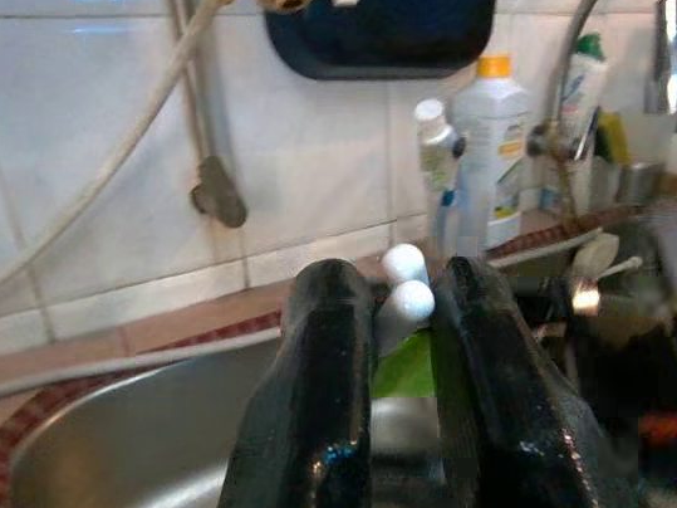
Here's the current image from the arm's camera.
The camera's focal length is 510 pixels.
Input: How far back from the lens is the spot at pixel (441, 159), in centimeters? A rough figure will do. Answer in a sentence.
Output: I'd estimate 51 centimeters.
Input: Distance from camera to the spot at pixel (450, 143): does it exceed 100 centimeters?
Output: No.
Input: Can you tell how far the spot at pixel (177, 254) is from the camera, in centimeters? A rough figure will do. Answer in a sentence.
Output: The depth is 51 centimeters.
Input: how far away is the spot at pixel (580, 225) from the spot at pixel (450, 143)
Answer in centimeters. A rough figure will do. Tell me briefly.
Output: 32 centimeters or so.
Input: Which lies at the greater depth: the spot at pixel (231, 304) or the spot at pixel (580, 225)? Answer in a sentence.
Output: I think the spot at pixel (580, 225).
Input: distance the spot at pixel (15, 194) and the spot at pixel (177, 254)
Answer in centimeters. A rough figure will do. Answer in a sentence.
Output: I'd say 14 centimeters.
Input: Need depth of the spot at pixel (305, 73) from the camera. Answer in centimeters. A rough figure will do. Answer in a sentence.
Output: It's roughly 51 centimeters from the lens.
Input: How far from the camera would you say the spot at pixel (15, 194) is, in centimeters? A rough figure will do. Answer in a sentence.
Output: The camera is 43 centimeters from the spot at pixel (15, 194).
